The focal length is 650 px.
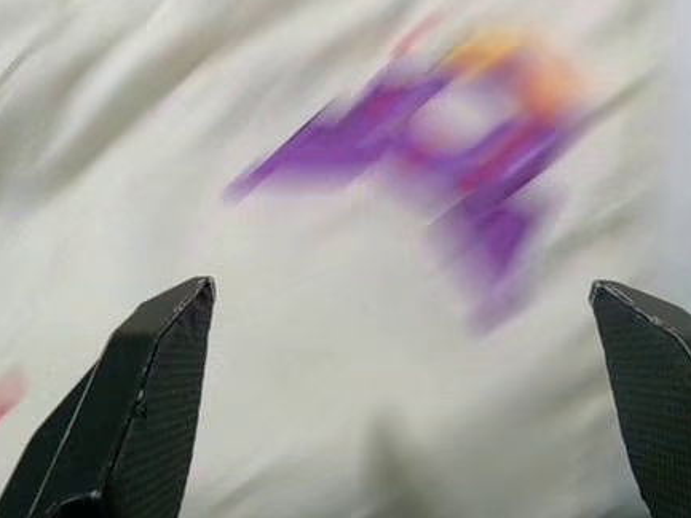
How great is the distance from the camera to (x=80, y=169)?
0.851 feet

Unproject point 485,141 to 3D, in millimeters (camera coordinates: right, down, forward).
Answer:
(66, -56, 302)

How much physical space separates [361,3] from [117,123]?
0.136m

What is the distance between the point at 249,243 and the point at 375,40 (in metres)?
0.124

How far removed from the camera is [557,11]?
0.334 meters

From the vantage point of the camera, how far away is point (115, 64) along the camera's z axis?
0.276 metres

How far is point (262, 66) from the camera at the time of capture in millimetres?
296

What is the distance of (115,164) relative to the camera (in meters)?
0.262

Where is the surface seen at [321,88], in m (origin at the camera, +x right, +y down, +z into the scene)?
(-0.011, -0.079, 0.294)

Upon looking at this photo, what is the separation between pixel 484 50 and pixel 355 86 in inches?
2.95

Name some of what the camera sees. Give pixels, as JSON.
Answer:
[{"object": "blanket", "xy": [321, 368]}]

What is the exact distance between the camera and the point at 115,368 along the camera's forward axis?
0.081 m

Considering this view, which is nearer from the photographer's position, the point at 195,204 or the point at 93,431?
the point at 93,431

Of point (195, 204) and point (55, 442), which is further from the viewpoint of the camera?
point (195, 204)

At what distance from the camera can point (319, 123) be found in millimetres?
283

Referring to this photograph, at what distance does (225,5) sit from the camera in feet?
0.994
